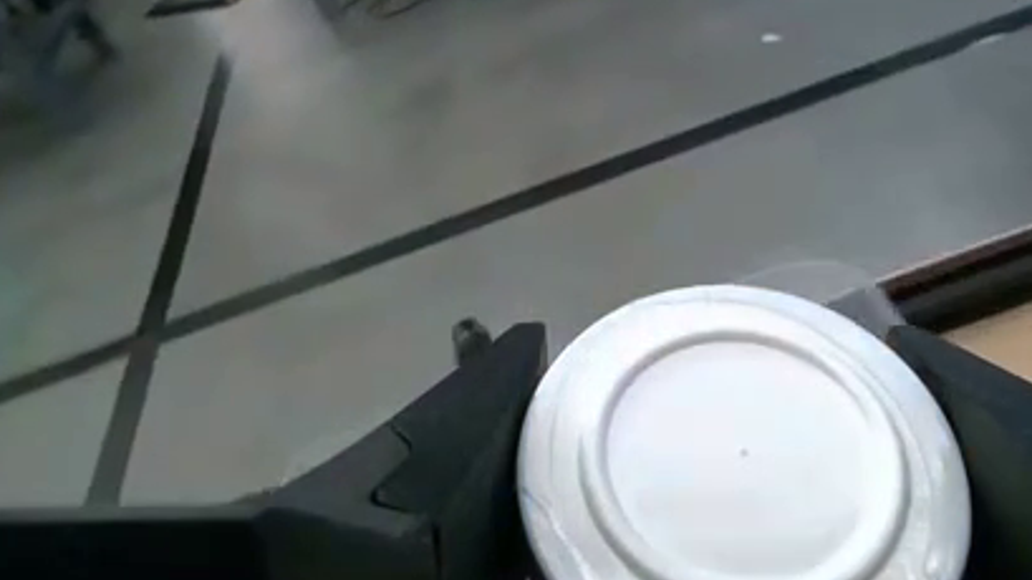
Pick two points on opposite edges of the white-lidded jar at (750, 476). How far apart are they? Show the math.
True span ≈ 4.5 cm
Endpoints: (518, 476), (967, 476)
Span in pixels = 967 − 518 = 449 px
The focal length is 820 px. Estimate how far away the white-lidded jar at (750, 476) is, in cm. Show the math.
Depth = focal length × true span ÷ span in pixels = 820 × 4.5 ÷ 449 = 8.2 cm
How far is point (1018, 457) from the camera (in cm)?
7.3
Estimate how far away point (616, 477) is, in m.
0.079
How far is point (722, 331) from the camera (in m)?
0.088
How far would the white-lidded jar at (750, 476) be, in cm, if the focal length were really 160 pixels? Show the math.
Depth = focal length × true span ÷ span in pixels = 160 × 4.5 ÷ 449 = 1.6 cm
